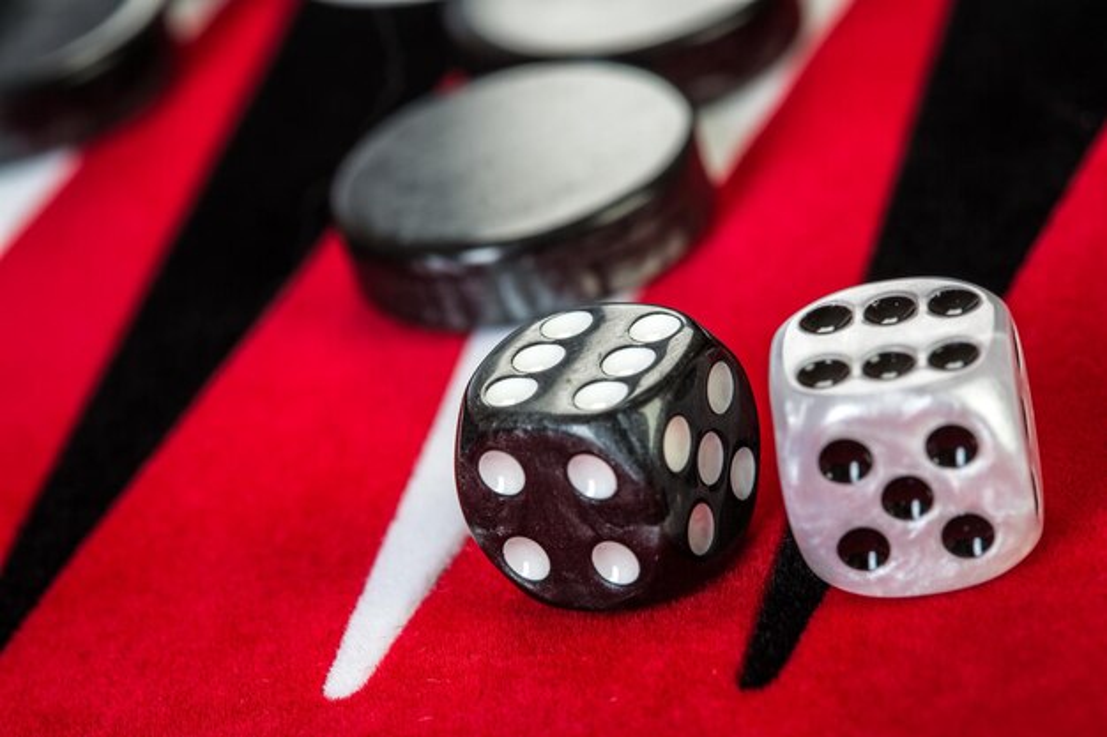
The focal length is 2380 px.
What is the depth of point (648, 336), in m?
0.131
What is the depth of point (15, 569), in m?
0.156
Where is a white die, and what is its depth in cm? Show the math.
Location: (906, 439)
Edge pixels: (881, 283), (931, 591)
Span in pixels = sqrt((931 - 881)^2 + (591 - 283)^2) = 312 px
True span ≈ 1.6 cm
Depth = focal length * true span / span in pixels = 2380 * 1.6 / 312 = 12.2 cm
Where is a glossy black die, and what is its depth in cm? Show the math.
Location: (609, 456)
Edge pixels: (510, 577), (708, 336)
Span in pixels = sqrt((708 - 510)^2 + (577 - 336)^2) = 312 px
True span ≈ 1.7 cm
Depth = focal length * true span / span in pixels = 2380 * 1.7 / 312 = 13.0 cm
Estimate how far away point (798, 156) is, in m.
0.187
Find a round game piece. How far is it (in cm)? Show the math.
Location: (524, 193)
Edge pixels: (347, 239), (697, 151)
Span in pixels = sqrt((697 - 347)^2 + (239 - 151)^2) = 361 px
True span ≈ 2.6 cm
Depth = focal length * true span / span in pixels = 2380 * 2.6 / 361 = 17.1 cm
